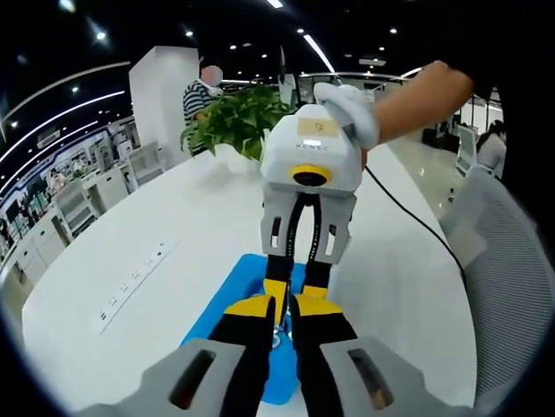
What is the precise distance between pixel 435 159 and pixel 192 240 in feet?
15.512

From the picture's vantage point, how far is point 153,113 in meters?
2.389

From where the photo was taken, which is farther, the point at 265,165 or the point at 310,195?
the point at 310,195

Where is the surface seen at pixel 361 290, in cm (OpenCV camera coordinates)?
(12.0, 11.7, 23.4)

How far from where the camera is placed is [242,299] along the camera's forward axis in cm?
24.0

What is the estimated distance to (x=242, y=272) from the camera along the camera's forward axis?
0.803 feet

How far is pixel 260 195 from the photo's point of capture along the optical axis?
0.524 meters

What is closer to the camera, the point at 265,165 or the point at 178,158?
the point at 265,165

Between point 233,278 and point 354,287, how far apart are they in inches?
6.70

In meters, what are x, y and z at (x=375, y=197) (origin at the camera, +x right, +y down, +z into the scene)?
(0.253, -0.028, 0.442)

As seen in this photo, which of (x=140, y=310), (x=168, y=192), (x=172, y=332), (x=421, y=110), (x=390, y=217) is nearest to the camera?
(x=421, y=110)

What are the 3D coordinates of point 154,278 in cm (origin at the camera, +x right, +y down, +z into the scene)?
(-23.7, 13.3, 28.9)

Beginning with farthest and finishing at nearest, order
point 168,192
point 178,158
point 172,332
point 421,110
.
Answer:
point 178,158
point 168,192
point 172,332
point 421,110

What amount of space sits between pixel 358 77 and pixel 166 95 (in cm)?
556.4

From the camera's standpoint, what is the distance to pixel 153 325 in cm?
20.2

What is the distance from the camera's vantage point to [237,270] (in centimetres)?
23.7

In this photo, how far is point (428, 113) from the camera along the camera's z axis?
15.1 centimetres

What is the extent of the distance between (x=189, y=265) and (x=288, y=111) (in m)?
0.573

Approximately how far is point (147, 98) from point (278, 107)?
3192 mm

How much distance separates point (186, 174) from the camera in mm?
819

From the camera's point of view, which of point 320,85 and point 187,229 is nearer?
point 320,85

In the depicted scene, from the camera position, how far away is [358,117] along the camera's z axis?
0.343ft

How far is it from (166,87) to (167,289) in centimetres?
339.9
